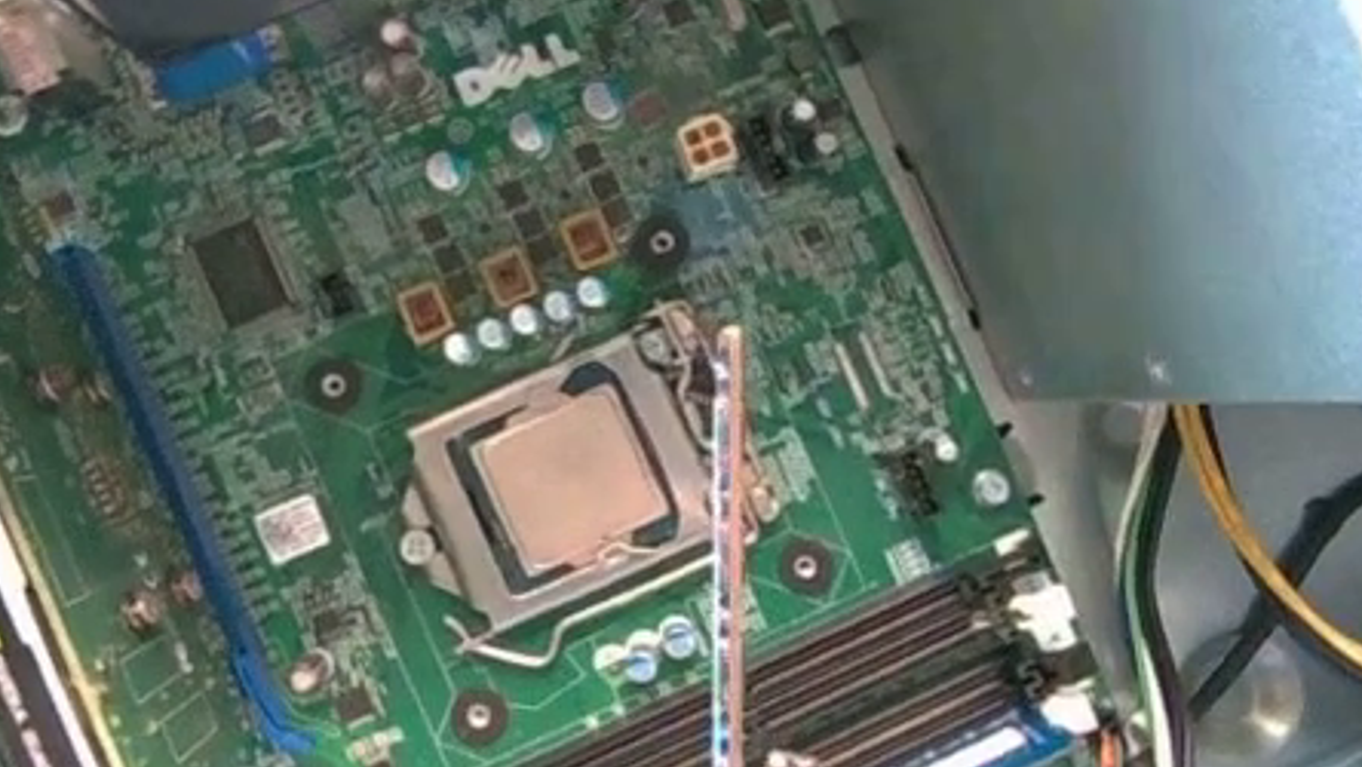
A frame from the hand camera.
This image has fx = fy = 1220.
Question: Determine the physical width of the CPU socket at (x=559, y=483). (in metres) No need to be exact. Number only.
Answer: 0.06

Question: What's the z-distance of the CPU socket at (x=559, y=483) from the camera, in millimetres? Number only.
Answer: 251

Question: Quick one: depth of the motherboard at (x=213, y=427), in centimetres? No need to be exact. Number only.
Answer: 25

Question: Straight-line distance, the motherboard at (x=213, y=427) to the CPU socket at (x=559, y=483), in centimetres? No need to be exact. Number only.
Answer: 7

